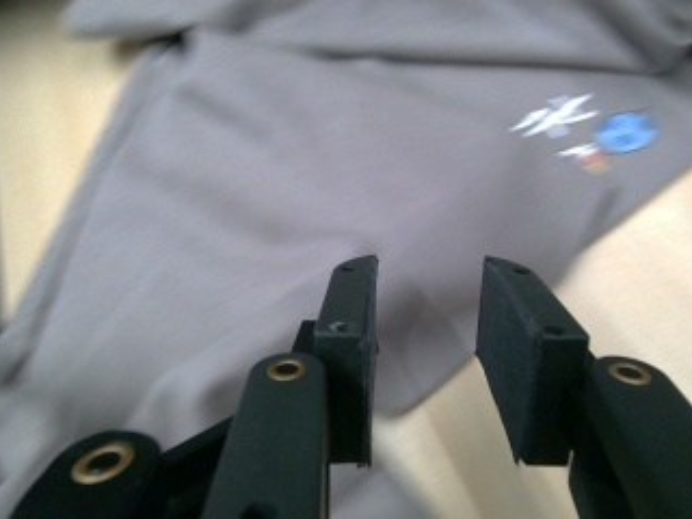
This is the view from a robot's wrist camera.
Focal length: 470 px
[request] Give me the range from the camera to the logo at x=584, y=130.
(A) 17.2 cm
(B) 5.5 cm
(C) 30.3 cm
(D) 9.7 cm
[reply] A
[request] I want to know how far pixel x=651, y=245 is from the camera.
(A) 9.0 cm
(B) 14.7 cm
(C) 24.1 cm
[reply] B
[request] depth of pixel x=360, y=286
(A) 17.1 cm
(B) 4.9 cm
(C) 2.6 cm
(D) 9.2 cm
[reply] D
